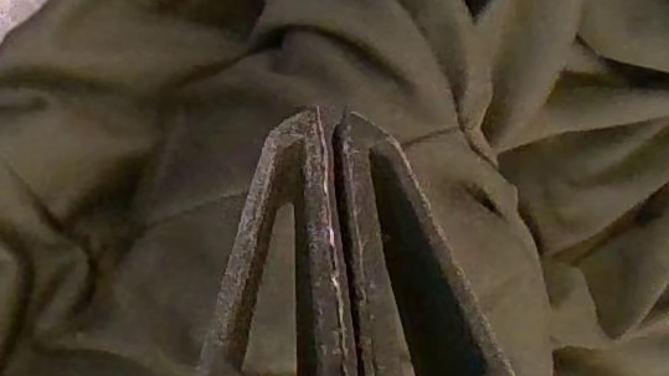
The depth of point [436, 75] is 17 centimeters.
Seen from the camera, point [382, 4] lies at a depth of 17 centimeters.
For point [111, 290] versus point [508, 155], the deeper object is point [508, 155].
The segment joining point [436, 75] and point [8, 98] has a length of 10 centimeters.
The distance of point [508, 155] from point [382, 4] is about 10 centimeters.
